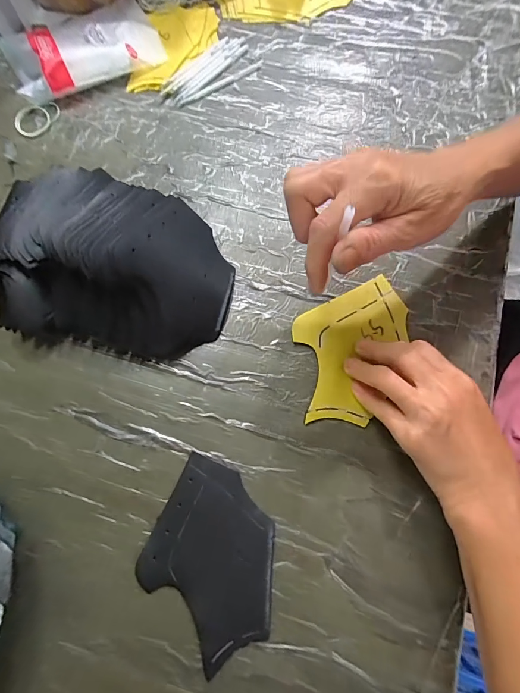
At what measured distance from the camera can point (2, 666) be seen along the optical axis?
0.791 ft

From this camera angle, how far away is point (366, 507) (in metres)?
0.268

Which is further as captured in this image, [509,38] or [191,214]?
[509,38]

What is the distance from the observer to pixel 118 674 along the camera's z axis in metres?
0.239

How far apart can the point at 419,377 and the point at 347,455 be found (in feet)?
0.289

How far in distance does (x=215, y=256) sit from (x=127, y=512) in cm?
23.7

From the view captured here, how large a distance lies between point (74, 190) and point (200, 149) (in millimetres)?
150

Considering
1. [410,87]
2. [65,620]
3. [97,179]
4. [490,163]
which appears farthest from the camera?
[410,87]

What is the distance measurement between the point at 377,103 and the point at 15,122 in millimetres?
410

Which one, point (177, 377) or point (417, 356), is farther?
point (177, 377)

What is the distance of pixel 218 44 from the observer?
16.47 inches

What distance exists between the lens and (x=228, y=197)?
1.188ft

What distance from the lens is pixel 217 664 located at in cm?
23.9

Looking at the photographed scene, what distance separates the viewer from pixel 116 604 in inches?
9.96

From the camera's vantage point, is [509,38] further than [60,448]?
Yes

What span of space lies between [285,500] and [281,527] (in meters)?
0.020

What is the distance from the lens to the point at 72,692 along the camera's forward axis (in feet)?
0.775

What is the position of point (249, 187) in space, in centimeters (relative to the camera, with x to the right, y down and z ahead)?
(-1.1, -16.9, 36.6)

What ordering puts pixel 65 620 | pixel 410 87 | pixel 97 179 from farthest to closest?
pixel 410 87
pixel 97 179
pixel 65 620

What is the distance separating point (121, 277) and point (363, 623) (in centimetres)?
32.0

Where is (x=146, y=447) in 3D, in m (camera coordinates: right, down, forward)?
(-0.096, 0.086, 0.288)

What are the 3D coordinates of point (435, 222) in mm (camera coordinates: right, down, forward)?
(110, -78, 214)

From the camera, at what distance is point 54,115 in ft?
1.312
